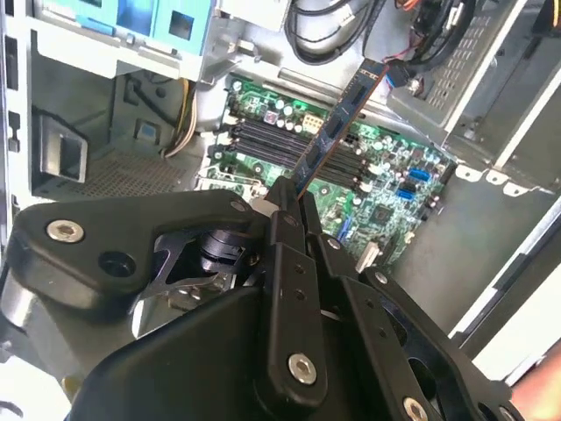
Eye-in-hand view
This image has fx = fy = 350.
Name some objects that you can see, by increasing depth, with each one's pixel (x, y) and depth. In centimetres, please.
1. black cable bundle: [419, 64]; 25.8 cm
2. black cable bundle: [290, 32]; 31.0 cm
3. green motherboard: [373, 193]; 37.8 cm

